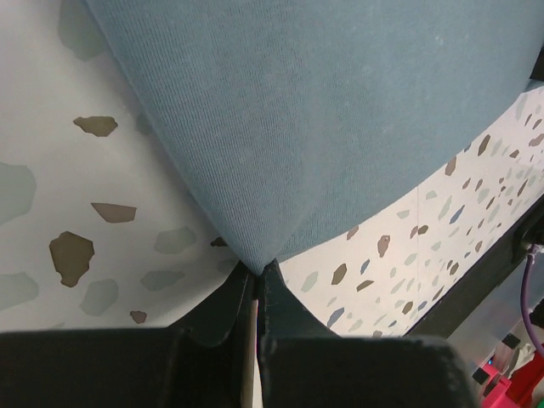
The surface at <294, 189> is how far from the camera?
I'd say 0.136 m.
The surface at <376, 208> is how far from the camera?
I'd say 0.178 m.
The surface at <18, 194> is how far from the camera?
I'd say 0.087 m.
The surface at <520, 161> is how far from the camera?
I'd say 0.300 m.
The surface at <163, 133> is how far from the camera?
I'd say 0.099 m.
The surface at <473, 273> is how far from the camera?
I'd say 0.369 m.
